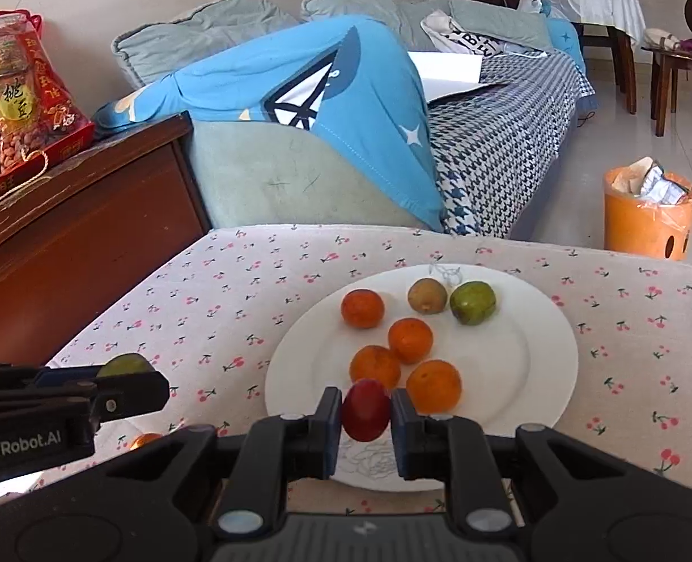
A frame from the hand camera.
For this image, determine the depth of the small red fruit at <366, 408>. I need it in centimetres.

12.8 centimetres

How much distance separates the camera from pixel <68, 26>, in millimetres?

625 millimetres

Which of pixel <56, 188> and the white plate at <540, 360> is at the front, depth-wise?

the white plate at <540, 360>

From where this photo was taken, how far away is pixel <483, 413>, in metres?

0.224 metres

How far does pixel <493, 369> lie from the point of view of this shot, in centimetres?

25.2 centimetres

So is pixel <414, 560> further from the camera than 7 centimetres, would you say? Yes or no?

no

